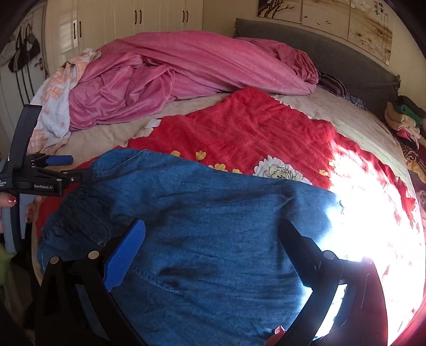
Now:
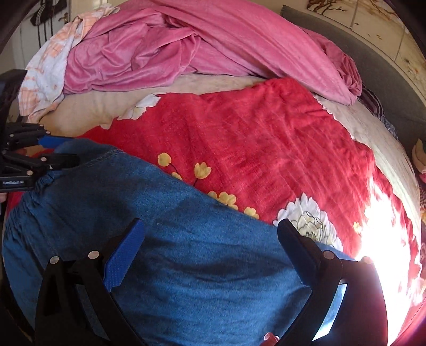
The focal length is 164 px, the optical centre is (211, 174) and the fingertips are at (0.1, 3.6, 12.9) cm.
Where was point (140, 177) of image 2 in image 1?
[166, 162]
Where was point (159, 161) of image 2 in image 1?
[173, 155]
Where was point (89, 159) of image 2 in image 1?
[126, 160]
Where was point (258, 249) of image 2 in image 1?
[246, 189]
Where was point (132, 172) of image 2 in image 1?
[160, 160]
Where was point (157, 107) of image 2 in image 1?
[160, 126]
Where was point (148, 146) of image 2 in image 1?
[162, 149]
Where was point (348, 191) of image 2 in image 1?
[309, 152]
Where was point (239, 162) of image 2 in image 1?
[222, 146]
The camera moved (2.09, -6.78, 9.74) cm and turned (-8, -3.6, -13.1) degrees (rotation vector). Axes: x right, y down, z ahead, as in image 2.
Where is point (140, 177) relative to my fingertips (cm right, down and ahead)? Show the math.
Same point in image 1: (166, 162)
Lens distortion: small
Corrected for the turn = (166, 162) rotated by (8, 3.6, 13.1) degrees = (182, 130)
Shift in y = 130 - 177 = -47 px
Pixels from centre = 130 - 174 = -44 px
Depth = (focal length * move down - pixels from centre * move ahead) / shift = (164 * (-6.78) - (-44) * 9.74) / (-47) = (-1111.92 - (-428.56)) / (-47) = -683.36 / (-47) = 14.5 cm
Right of the camera: about -6.7 cm
Down from the camera: about 0.3 cm
Offset = (right, down, depth) - fingertips = (-6.7, 0.3, 14.5) - (0.1, 3.6, 12.9) = (-6.8, -3.3, 1.6) cm
Between the fingers? no
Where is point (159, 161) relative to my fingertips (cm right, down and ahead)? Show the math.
Same point in image 1: (173, 155)
Lens distortion: small
Corrected for the turn = (173, 155) rotated by (8, 3.6, 13.1) degrees = (191, 125)
Shift in y = 125 - 161 = -36 px
Pixels from centre = 125 - 174 = -49 px
Depth = (focal length * move down - pixels from centre * move ahead) / shift = (164 * (-6.78) - (-49) * 9.74) / (-36) = (-1111.92 - (-477.26)) / (-36) = -634.66 / (-36) = 17.6 cm
Right of the camera: about -5.8 cm
Down from the camera: about -1.4 cm
Offset = (right, down, depth) - fingertips = (-5.8, -1.4, 17.6) - (0.1, 3.6, 12.9) = (-5.9, -5.0, 4.7) cm
Between the fingers? no
